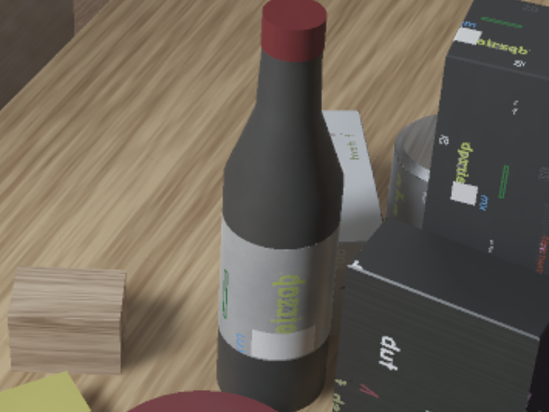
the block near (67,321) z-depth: 85.8cm
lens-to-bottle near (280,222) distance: 78.3cm
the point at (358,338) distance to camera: 70.3cm
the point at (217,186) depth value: 102.0cm
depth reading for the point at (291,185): 77.5cm
